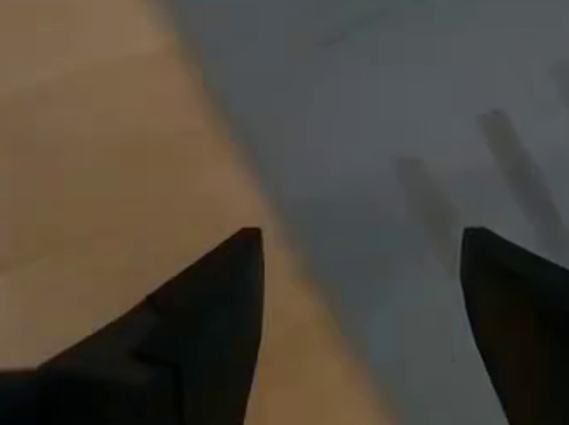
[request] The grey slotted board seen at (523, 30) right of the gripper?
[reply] yes
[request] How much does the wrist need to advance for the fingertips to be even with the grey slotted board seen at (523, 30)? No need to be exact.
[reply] roughly 4 in
